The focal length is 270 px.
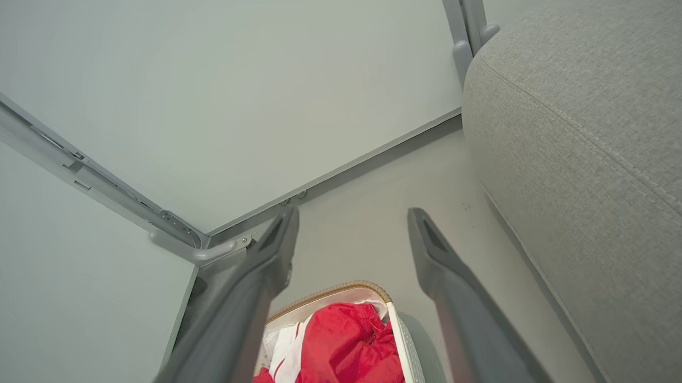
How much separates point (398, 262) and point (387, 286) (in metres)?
0.059

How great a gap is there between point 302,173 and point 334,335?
0.493 metres

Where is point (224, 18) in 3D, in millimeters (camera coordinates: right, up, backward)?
(-234, 347, -539)

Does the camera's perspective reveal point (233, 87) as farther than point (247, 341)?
Yes

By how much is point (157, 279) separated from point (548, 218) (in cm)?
86.2

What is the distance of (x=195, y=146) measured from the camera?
72.5 centimetres

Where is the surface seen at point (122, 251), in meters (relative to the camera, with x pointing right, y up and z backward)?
(-0.550, -0.151, -0.674)

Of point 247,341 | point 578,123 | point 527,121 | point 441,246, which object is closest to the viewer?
point 247,341

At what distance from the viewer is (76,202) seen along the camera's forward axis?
0.626 meters

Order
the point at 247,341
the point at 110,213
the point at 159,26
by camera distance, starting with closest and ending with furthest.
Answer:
the point at 247,341 < the point at 159,26 < the point at 110,213

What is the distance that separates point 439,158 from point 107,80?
81.2 cm

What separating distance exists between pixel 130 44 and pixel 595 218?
78.8 centimetres

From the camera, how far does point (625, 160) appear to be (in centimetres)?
18.3

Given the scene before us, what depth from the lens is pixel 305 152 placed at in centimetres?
76.1

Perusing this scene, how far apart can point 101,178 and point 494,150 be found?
0.942 m

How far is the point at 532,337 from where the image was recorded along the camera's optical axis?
1.300 feet

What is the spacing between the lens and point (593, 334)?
0.253 metres

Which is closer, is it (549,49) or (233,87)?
(549,49)

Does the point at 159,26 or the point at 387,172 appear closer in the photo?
the point at 159,26

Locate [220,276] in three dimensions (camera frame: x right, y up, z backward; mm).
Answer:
(-393, -278, -890)

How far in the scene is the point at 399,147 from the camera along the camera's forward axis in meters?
0.840

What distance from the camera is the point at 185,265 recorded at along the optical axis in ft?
2.685

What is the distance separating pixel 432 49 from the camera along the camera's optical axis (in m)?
0.603
